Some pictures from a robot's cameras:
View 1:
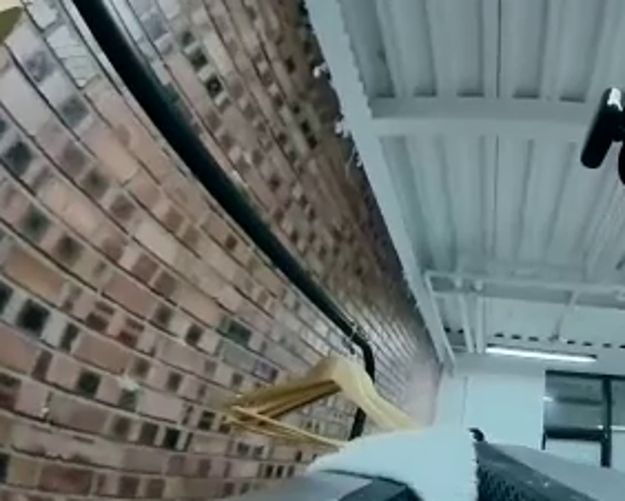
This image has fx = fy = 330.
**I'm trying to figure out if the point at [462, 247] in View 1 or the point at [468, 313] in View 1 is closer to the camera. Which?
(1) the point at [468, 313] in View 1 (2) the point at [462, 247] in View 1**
(2) the point at [462, 247] in View 1

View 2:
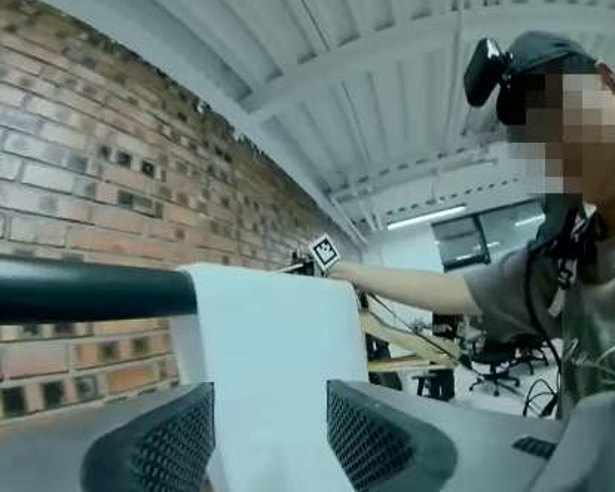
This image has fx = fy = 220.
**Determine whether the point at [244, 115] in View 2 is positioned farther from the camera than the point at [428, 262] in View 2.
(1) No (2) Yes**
(1) No

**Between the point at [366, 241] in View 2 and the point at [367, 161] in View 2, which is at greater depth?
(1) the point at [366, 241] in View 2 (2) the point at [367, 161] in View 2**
(1) the point at [366, 241] in View 2

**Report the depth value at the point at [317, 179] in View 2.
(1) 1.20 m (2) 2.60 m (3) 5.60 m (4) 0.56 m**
(2) 2.60 m

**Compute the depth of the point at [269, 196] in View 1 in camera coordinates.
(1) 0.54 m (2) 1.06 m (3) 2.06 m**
(2) 1.06 m

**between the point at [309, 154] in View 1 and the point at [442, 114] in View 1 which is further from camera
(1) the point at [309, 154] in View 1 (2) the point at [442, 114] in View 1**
(2) the point at [442, 114] in View 1

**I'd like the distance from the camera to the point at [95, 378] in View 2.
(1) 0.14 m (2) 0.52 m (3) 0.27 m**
(3) 0.27 m

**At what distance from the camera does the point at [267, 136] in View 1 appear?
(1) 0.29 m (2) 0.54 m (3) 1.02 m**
(3) 1.02 m

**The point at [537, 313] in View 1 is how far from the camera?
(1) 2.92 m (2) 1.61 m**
(1) 2.92 m

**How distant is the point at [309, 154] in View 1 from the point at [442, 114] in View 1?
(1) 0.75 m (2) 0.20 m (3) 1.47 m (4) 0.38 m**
(1) 0.75 m

